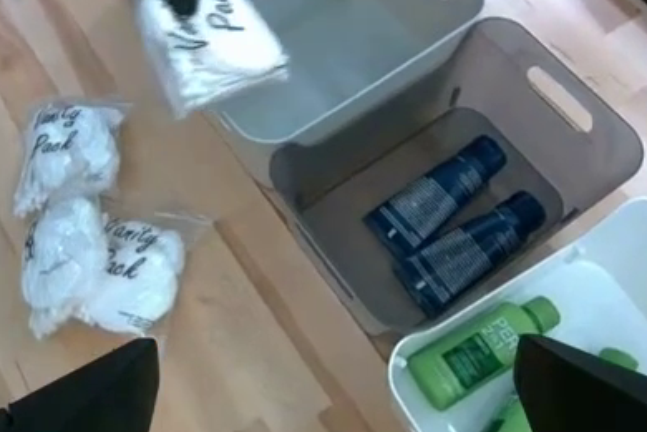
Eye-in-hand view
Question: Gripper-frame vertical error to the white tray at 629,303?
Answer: 0.090 m down

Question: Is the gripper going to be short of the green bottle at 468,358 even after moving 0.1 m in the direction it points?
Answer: Yes

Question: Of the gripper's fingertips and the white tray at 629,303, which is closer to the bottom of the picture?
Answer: The gripper's fingertips

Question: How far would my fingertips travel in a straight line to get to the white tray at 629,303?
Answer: 0.333 m

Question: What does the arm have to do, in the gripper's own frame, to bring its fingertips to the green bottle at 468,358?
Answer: 0.093 m right, then 0.107 m down, then 0.196 m forward

